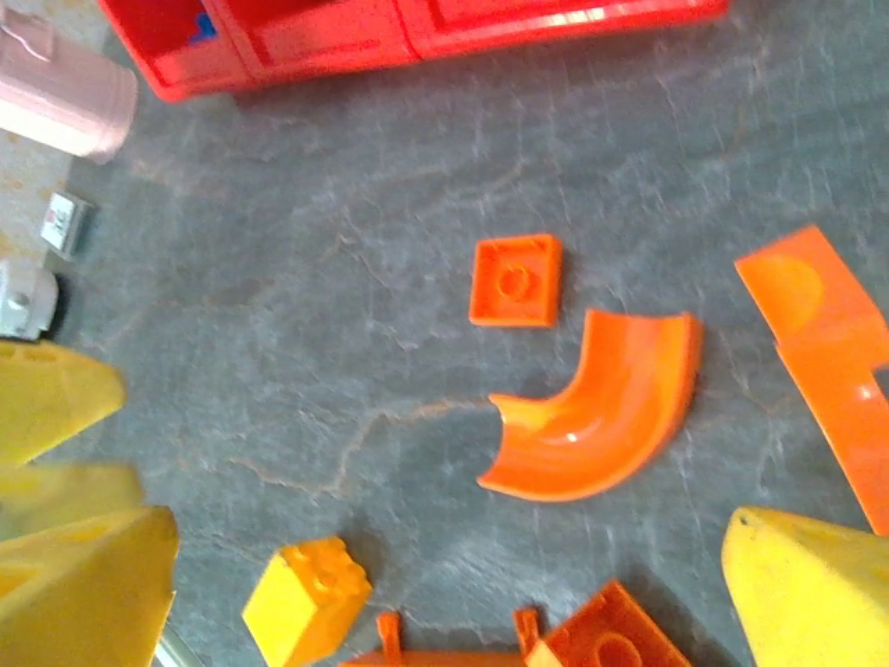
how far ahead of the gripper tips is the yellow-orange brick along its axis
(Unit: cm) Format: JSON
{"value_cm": 7.4}
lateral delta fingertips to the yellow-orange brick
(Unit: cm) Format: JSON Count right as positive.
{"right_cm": -5.5}
